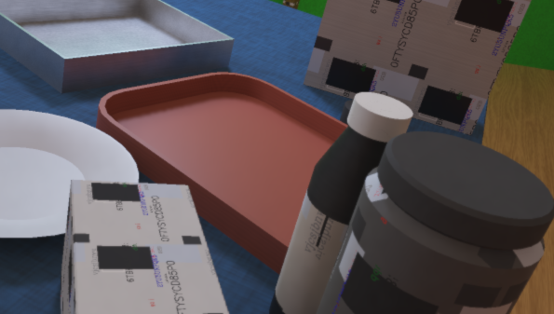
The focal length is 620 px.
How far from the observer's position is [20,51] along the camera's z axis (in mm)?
591

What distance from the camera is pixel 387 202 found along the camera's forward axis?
25.8 cm

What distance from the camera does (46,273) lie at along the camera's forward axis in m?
0.356

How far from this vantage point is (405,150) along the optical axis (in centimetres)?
26.7

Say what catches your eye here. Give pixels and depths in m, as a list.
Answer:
- box (141,290): 0.263 m
- tray (99,34): 0.710 m

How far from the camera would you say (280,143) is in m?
0.575

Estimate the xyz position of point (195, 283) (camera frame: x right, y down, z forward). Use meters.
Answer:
(-0.036, 0.057, 0.275)

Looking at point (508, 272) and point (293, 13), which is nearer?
point (508, 272)

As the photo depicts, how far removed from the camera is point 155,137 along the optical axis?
0.527 meters

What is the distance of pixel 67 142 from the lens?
470 millimetres

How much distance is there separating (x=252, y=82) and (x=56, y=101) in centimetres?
20.3

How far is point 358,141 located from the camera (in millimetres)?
311

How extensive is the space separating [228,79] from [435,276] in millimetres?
435

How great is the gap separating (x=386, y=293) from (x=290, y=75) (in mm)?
522

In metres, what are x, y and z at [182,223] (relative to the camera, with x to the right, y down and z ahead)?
(-0.048, 0.034, 0.312)

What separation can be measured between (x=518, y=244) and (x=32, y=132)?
36.4 centimetres
